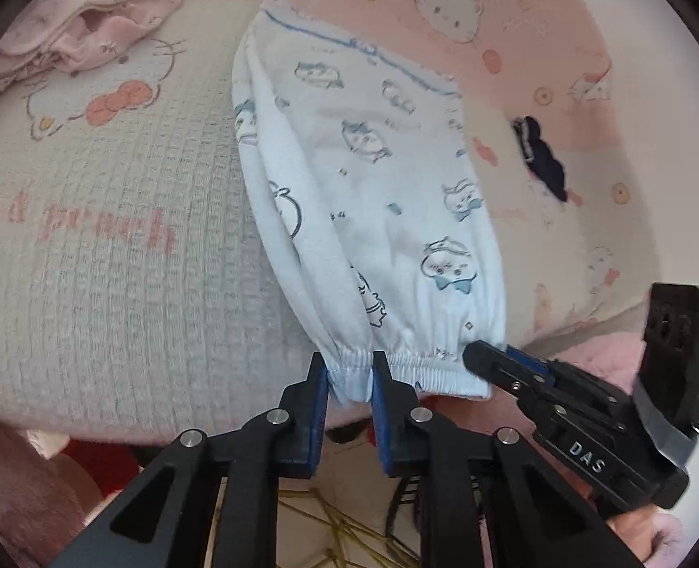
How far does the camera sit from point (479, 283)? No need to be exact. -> Around 0.20 meters
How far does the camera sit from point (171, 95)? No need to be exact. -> Around 0.13 meters
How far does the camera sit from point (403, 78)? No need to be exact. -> Around 0.24 meters
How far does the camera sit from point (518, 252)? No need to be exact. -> Around 0.31 meters
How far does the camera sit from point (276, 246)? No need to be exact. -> Around 0.13 meters
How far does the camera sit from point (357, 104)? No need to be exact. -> Around 0.19 meters
